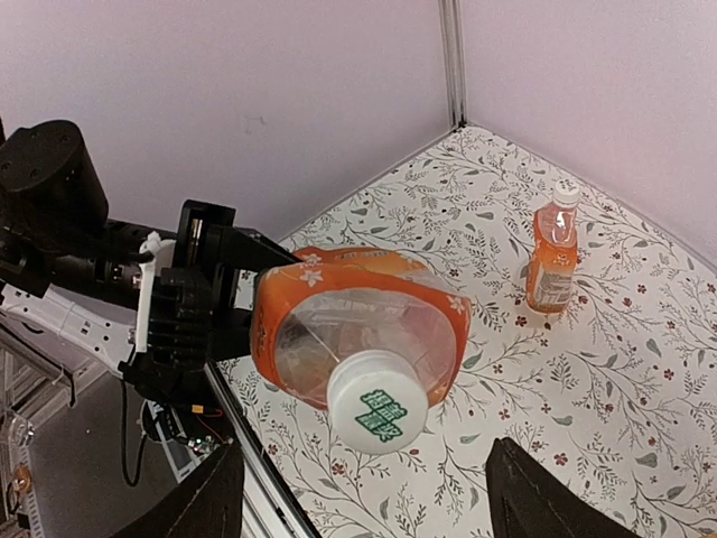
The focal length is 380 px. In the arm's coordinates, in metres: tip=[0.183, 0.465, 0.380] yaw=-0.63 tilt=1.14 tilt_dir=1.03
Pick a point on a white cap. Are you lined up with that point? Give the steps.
White cap: pixel (376, 398)
Where the gripper would land, going straight down: (430, 513)
Offset right in the image ≈ 0.004 m
Offset up in the image ≈ 0.018 m
Image right, in the arm's axes = (cos(yaw), sin(yaw)) = (cos(-0.63), sin(-0.63)) = (0.808, -0.589)
Image up, in the arm's axes = (-sin(yaw), cos(yaw)) = (0.589, 0.808)
Move = offset right × image right + offset up × image up = 0.004 × (0.808, -0.589) + 0.018 × (0.589, 0.808) = (0.014, 0.012) m
New position = tip + move = (0.183, 0.465) + (0.014, 0.012) = (0.197, 0.477) m
Length of the move = √(0.014² + 0.012²) = 0.018 m
Lined up (within 0.02 m)? 0.018 < 0.02, so yes
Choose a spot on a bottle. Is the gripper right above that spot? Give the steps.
Bottle: pixel (553, 260)
Where the gripper would land, going straight down: (430, 513)
Offset right in the image ≈ 0.175 m
Offset up in the image ≈ 0.234 m
Image right, in the arm's axes = (cos(yaw), sin(yaw)) = (cos(-0.63), sin(-0.63)) = (0.808, -0.589)
Image up, in the arm's axes = (-sin(yaw), cos(yaw)) = (0.589, 0.808)
Move = offset right × image right + offset up × image up = 0.175 × (0.808, -0.589) + 0.234 × (0.589, 0.808) = (0.279, 0.086) m
New position = tip + move = (0.183, 0.465) + (0.279, 0.086) = (0.462, 0.551) m
Length of the move = √(0.279² + 0.086²) = 0.292 m
Lined up (within 0.02 m)? 0.292 ≥ 0.02, so no
